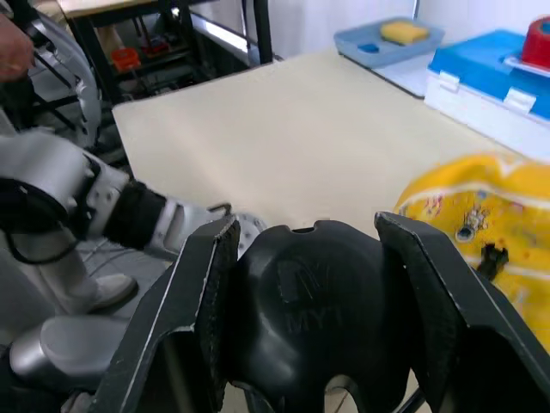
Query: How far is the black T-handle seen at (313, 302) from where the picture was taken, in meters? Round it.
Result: approximately 0.07 m
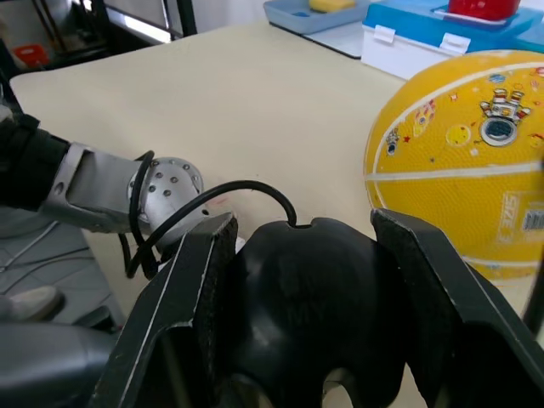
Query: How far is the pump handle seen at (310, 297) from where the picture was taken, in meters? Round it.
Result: approximately 0.07 m
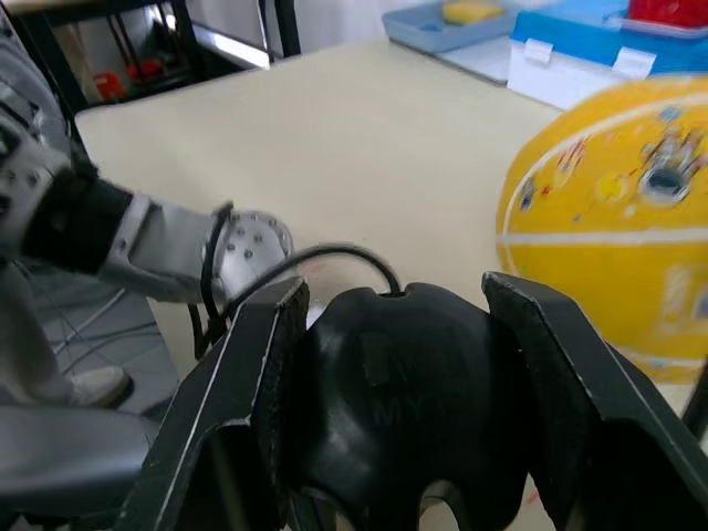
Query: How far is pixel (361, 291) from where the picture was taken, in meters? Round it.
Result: approximately 0.09 m
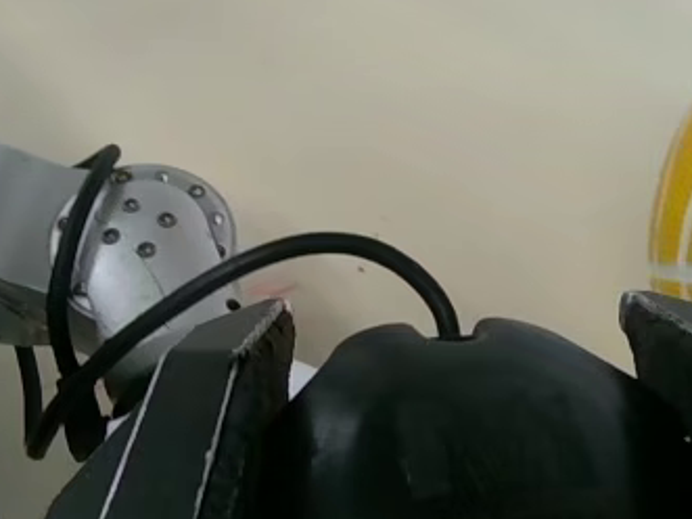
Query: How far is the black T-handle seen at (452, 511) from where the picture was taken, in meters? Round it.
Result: approximately 0.07 m
